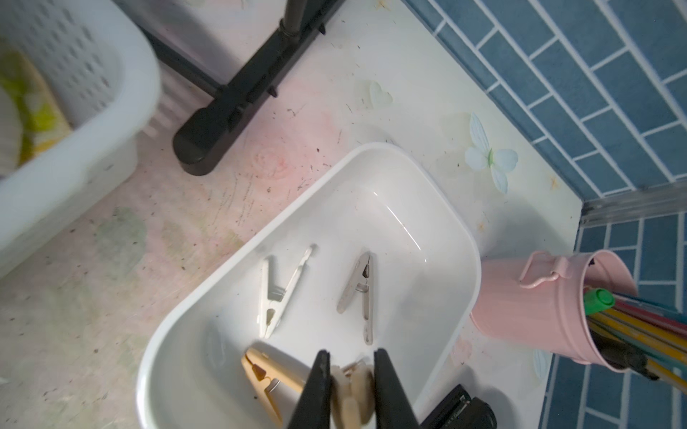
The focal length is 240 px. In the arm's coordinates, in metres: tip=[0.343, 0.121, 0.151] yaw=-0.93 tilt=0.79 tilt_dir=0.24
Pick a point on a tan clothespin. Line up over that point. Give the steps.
Tan clothespin: pixel (353, 393)
Where the gripper would land: (348, 360)
Offset right in the image ≈ -0.004 m
Offset up in the image ≈ -0.006 m
Image right, in the arm's axes = (cos(yaw), sin(yaw)) = (cos(-0.93), sin(-0.93)) = (0.598, -0.802)
Image up, in the arm's axes = (-sin(yaw), cos(yaw)) = (0.802, 0.598)
Move = offset right × image right + offset up × image up = -0.004 × (0.598, -0.802) + (-0.006) × (0.802, 0.598) = (-0.007, 0.000) m
Target = tip + move = (0.343, 0.121) + (-0.007, 0.000) = (0.336, 0.121) m
Distance to move = √((-0.007)² + 0.000²) = 0.007 m
Lined up before moving (within 0.02 m)? 0.007 < 0.02, so yes
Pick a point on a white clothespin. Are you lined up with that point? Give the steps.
White clothespin: pixel (276, 304)
Where the gripper would land: (348, 360)
Offset right in the image ≈ -0.016 m
Offset up in the image ≈ 0.013 m
Image right, in the arm's axes = (cos(yaw), sin(yaw)) = (cos(-0.93), sin(-0.93)) = (0.598, -0.802)
Image up, in the arm's axes = (-sin(yaw), cos(yaw)) = (0.802, 0.598)
Move = offset right × image right + offset up × image up = -0.016 × (0.598, -0.802) + 0.013 × (0.802, 0.598) = (0.001, 0.021) m
Target = tip + move = (0.343, 0.121) + (0.001, 0.021) = (0.344, 0.142) m
Distance to move = √(0.001² + 0.021²) = 0.021 m
Lined up (within 0.02 m)? 0.021 ≥ 0.02, so no
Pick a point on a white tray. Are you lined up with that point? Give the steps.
White tray: pixel (371, 167)
Where the gripper would land: (348, 360)
Offset right in the image ≈ 0.059 m
Offset up in the image ≈ 0.131 m
Image right, in the arm's axes = (cos(yaw), sin(yaw)) = (cos(-0.93), sin(-0.93)) = (0.598, -0.802)
Image up, in the arm's axes = (-sin(yaw), cos(yaw)) = (0.802, 0.598)
Move = offset right × image right + offset up × image up = 0.059 × (0.598, -0.802) + 0.131 × (0.802, 0.598) = (0.140, 0.031) m
Target = tip + move = (0.343, 0.121) + (0.140, 0.031) = (0.483, 0.152) m
Distance to move = √(0.140² + 0.031²) = 0.143 m
Lined up (within 0.02 m)? 0.143 ≥ 0.02, so no
